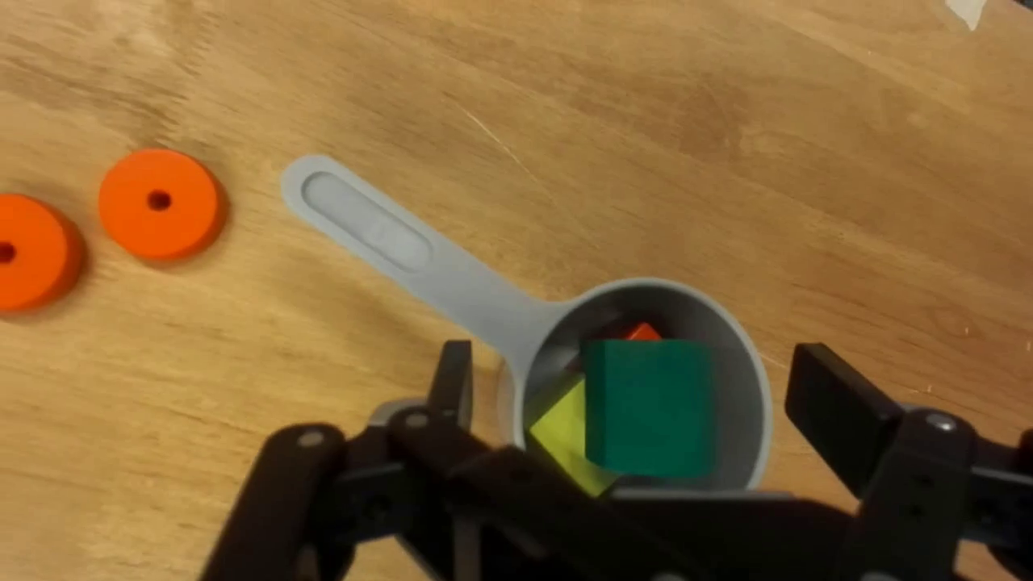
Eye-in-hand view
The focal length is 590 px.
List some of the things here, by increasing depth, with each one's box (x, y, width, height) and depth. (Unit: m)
- orange disc: [0, 194, 84, 118], 0.187 m
- green cube: [582, 340, 135, 138], 0.196 m
- orange disc: [98, 149, 128, 112], 0.199 m
- yellow block: [529, 374, 91, 122], 0.216 m

